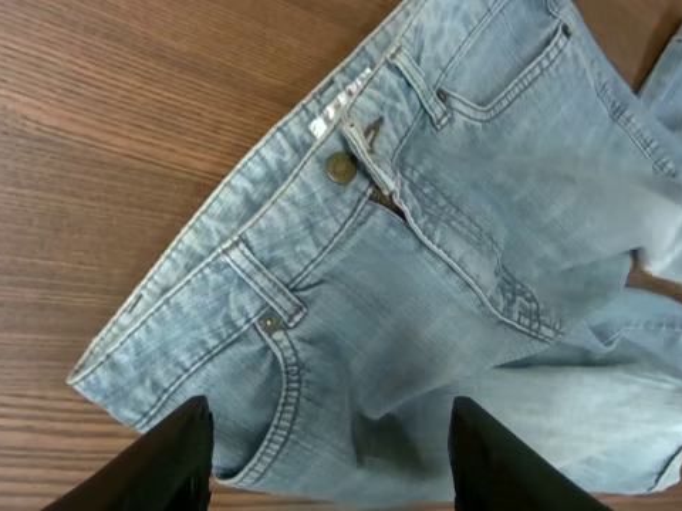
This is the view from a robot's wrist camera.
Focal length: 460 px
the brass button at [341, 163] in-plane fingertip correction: 0.4 cm right, 0.8 cm up
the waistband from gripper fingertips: 15.4 cm
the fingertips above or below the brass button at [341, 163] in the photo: below
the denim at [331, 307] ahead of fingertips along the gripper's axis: 14.4 cm
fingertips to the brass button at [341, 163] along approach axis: 17.1 cm
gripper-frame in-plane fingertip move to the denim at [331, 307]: 0.2 cm left, 6.4 cm down
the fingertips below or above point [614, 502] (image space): above
